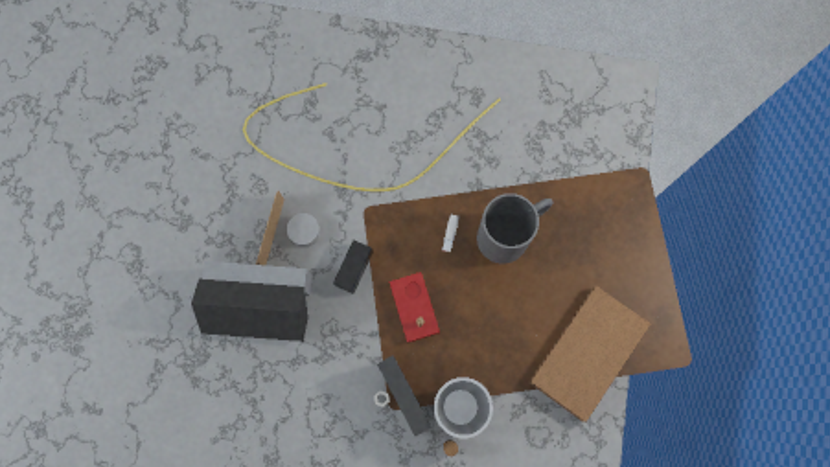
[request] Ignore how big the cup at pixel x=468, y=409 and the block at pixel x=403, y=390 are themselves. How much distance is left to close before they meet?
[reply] Approximately 0.010 m
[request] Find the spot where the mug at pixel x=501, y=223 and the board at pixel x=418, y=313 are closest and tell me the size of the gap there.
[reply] Approximately 0.091 m
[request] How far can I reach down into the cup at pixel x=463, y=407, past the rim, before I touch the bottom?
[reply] Approximately 0.078 m
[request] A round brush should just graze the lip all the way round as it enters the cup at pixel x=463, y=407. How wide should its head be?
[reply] Approximately 0.067 m
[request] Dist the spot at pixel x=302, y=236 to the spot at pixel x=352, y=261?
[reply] Approximately 0.083 m
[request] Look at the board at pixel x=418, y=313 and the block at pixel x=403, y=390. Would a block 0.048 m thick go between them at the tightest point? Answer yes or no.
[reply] No
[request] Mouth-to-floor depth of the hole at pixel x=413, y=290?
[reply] Approximately 0.005 m
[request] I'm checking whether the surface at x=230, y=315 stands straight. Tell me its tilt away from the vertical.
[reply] Approximately 30°
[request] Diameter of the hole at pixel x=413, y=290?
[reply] Approximately 0.024 m
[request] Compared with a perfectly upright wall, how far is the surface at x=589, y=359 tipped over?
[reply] Approximately 90°
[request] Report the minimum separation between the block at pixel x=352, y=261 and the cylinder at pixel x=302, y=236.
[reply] Approximately 0.051 m
